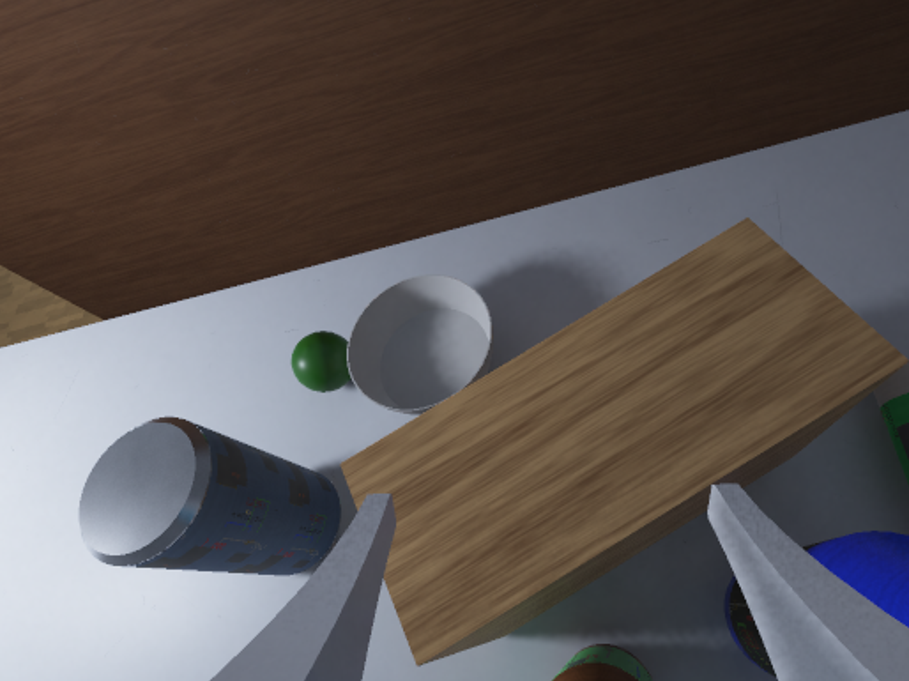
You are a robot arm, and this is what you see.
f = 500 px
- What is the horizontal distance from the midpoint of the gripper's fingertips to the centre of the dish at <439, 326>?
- 165 mm
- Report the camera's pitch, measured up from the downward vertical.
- 33°
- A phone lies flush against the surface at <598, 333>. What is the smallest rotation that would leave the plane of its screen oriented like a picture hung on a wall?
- 90°
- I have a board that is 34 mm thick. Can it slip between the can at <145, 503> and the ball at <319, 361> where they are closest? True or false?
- true
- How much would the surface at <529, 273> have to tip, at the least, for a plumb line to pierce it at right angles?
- 0°
